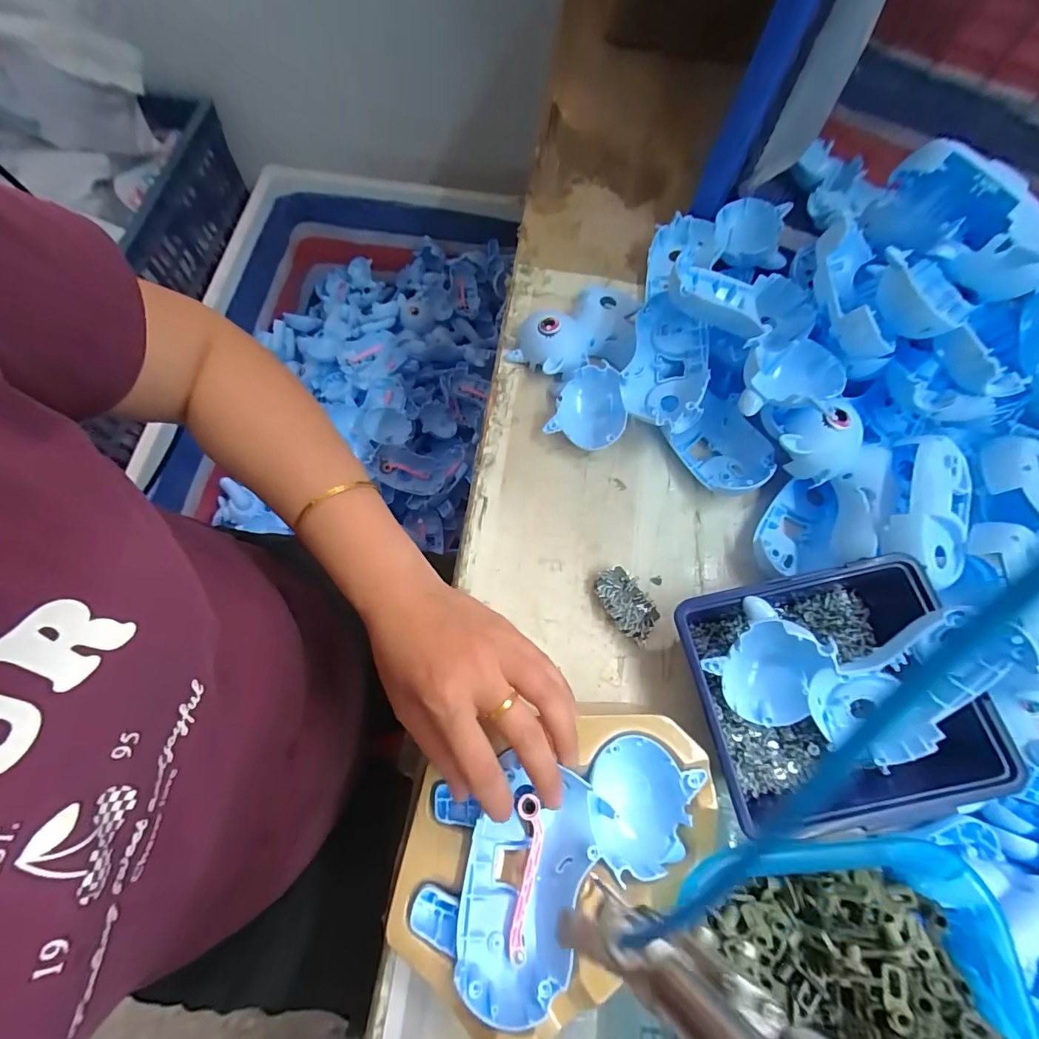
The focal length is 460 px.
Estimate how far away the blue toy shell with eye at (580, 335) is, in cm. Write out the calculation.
Endpoints: (505, 355), (635, 343)
Physical size ≈ 12.1 cm
Apparent size = sqrt((635 - 505)^2 + (355 - 343)^2) = 131 px
Depth = focal length * physical size / apparent size = 460 * 12.1 / 131 = 42.5 cm
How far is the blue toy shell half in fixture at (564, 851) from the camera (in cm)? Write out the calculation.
Endpoints: (666, 743), (454, 990)
Physical size ≈ 18.5 cm
Apparent size = sqrt((666 - 454)^2 + (990 - 743)^2) = 326 px
Depth = focal length * physical size / apparent size = 460 * 18.5 / 326 = 26.1 cm
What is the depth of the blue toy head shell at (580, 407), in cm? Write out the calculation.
Endpoints: (610, 366), (576, 446)
Physical size ≈ 7.5 cm
Apparent size = sqrt((610 - 576)^2 + (446 - 366)^2) = 87 px
Depth = focal length * physical size / apparent size = 460 * 7.5 / 87 = 39.7 cm
